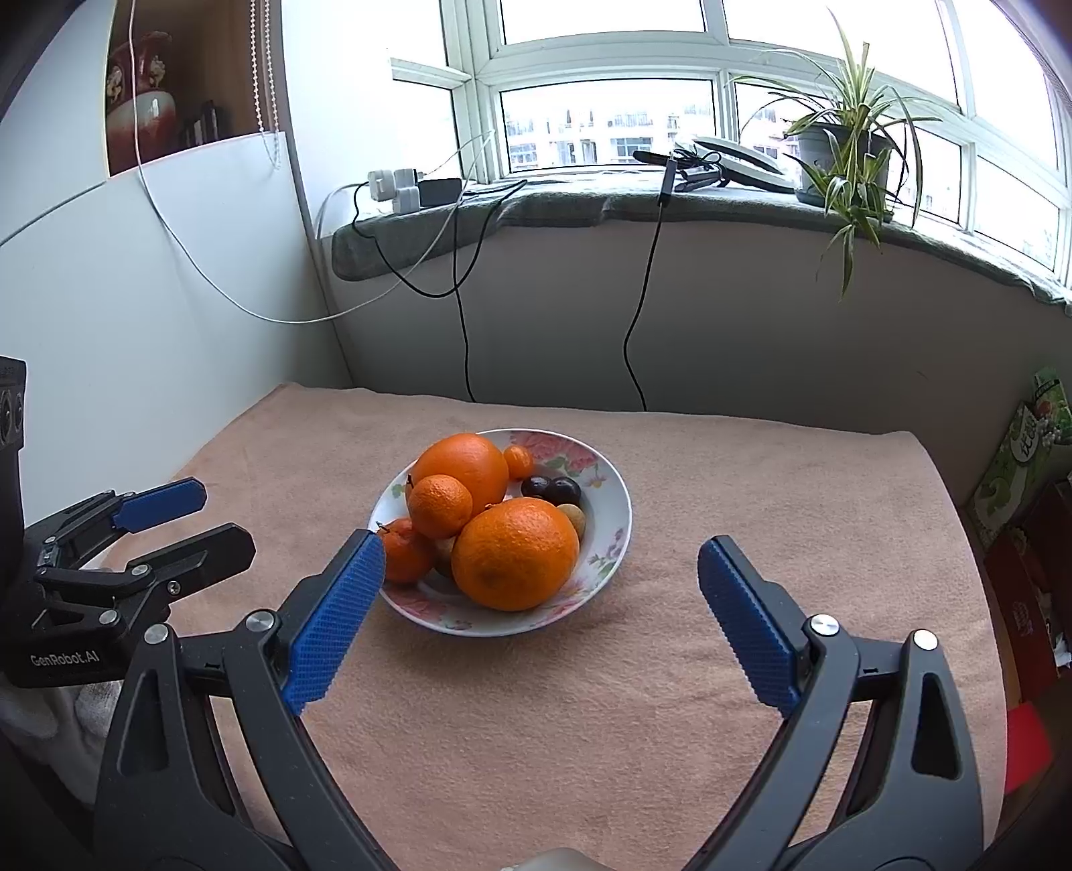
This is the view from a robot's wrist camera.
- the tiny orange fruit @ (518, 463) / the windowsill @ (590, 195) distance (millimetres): 312
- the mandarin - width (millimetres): 36
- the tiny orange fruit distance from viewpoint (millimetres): 301
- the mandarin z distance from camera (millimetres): 212
